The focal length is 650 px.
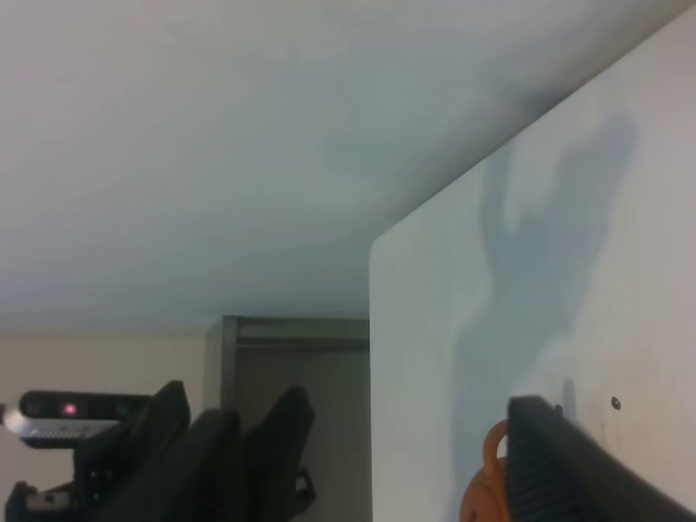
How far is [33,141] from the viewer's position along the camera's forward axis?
517 mm

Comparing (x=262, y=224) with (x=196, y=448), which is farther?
(x=262, y=224)

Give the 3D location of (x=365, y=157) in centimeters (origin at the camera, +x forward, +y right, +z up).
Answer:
(59.8, 1.9, 9.9)

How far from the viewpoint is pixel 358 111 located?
0.523 metres

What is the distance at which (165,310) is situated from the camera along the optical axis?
1.003 metres

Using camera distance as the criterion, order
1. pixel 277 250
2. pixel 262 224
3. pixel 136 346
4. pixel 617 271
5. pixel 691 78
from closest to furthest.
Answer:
pixel 691 78 → pixel 617 271 → pixel 262 224 → pixel 277 250 → pixel 136 346

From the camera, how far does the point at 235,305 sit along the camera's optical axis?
1018mm

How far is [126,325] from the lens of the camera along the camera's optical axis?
3.470 feet

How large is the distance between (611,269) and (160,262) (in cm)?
55.2

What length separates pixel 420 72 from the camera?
482 mm

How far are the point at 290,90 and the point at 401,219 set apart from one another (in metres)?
0.298

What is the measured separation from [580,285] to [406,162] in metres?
0.219

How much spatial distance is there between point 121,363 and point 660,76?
981 millimetres

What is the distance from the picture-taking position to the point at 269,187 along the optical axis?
0.641 m

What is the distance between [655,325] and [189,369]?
3.047 ft

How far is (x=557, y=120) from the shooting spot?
50.9 cm

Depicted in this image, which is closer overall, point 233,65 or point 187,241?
point 233,65

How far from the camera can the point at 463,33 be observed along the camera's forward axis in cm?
44.5

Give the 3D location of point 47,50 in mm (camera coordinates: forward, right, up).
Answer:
(413, -186, 134)

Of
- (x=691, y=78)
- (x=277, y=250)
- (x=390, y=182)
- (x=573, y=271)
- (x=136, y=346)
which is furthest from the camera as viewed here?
(x=136, y=346)

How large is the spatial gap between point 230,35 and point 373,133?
0.564ft

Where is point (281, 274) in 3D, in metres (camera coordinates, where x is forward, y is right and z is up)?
(0.902, -0.089, -0.013)

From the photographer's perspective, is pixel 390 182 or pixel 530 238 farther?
pixel 390 182
